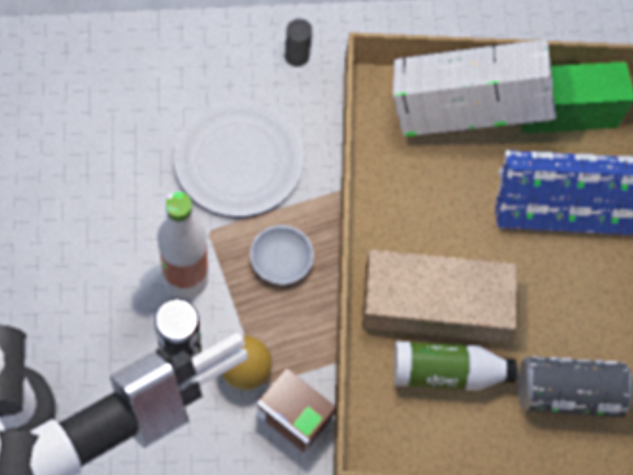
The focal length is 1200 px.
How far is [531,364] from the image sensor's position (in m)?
1.47

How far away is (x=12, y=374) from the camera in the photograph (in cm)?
128.7

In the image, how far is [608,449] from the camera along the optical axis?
4.934 feet

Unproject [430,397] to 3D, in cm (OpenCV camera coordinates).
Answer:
(13.8, 19.7, 151.4)

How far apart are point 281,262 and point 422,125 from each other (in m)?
0.26

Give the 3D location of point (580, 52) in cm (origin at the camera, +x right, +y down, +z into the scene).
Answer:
(35.0, -24.8, 166.0)

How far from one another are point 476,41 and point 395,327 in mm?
407

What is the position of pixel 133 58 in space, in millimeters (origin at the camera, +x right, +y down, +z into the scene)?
(-259, -254, 1684)

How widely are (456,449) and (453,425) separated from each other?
28 millimetres

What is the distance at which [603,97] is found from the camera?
1606 mm

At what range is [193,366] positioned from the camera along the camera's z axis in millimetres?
1225

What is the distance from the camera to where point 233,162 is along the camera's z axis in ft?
5.33

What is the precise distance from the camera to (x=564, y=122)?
64.84 inches

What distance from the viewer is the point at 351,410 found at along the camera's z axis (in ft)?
4.92

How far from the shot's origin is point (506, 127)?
167.0cm
